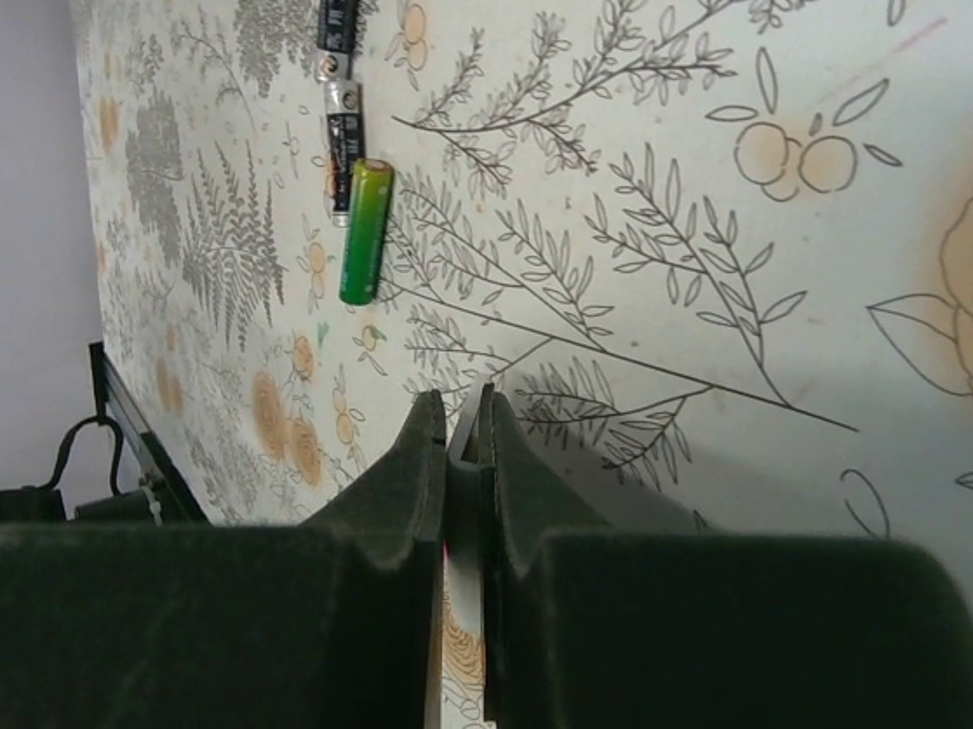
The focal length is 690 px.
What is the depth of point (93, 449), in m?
0.725
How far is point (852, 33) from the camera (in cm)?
9.2
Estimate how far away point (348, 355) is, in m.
0.231
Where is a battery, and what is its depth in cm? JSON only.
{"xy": [375, 176], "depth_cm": 18.8}
